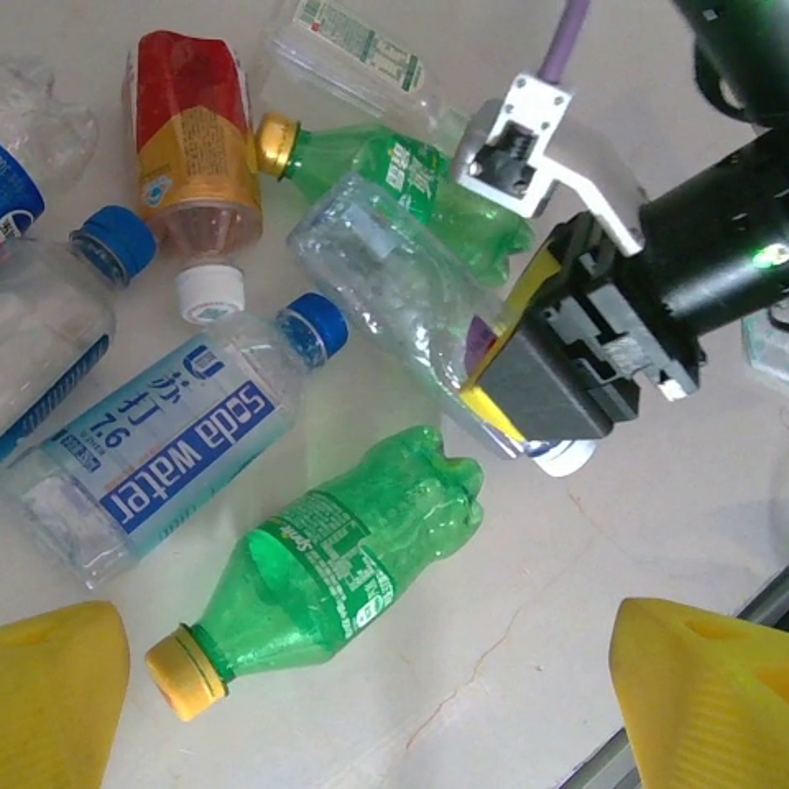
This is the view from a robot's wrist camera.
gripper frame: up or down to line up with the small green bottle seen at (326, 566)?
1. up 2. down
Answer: 2. down
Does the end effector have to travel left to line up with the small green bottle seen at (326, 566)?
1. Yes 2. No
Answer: 1. Yes
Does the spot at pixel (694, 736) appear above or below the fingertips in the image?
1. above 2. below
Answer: 2. below
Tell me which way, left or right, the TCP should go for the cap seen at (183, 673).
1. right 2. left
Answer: 2. left
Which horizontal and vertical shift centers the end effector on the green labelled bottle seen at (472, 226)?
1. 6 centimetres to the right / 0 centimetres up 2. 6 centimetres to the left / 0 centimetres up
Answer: 1. 6 centimetres to the right / 0 centimetres up
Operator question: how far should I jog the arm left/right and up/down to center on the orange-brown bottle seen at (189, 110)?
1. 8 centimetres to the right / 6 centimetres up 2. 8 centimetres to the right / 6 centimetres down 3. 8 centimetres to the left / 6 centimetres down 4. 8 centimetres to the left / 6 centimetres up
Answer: 4. 8 centimetres to the left / 6 centimetres up
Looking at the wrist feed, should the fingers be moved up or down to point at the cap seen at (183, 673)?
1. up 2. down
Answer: 2. down
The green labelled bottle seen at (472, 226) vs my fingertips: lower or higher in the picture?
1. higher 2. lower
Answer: 1. higher
